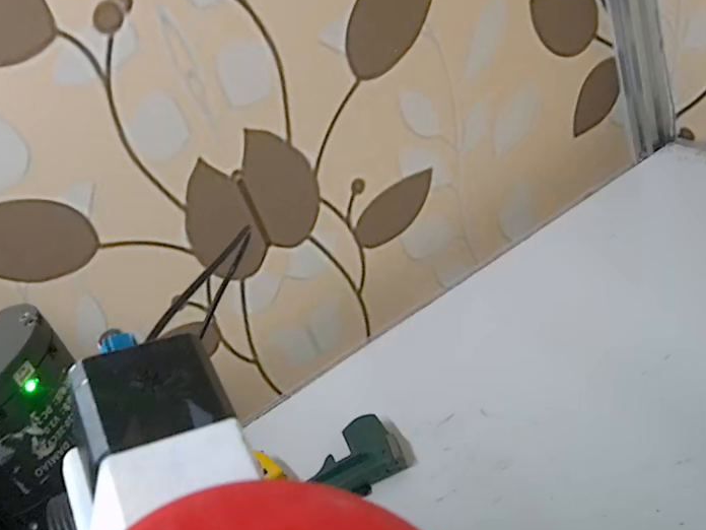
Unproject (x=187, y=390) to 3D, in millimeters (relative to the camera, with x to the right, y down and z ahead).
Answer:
(-39, 27, 153)

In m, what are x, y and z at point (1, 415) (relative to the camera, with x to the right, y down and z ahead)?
(-0.126, 0.050, 0.222)

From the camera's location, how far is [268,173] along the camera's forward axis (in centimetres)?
72.6

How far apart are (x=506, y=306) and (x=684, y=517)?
0.269 meters

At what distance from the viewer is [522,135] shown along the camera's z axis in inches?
33.69

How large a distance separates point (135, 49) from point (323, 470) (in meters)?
0.407

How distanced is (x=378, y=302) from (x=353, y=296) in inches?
1.37

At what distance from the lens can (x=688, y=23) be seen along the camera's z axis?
829 millimetres

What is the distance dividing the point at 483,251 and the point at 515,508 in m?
0.379

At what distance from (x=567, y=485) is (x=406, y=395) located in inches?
6.92

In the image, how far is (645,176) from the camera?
845 mm

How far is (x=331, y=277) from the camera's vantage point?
0.806 m

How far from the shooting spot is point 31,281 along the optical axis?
0.648 metres

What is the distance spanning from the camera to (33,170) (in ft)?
2.015

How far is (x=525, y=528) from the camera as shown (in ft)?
1.787

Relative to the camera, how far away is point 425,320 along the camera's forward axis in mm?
777

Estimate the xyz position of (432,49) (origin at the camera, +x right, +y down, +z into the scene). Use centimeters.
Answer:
(7.4, -21.1, 76.6)

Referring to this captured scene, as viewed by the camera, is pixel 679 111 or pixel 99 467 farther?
pixel 679 111

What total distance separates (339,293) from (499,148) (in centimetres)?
23.9
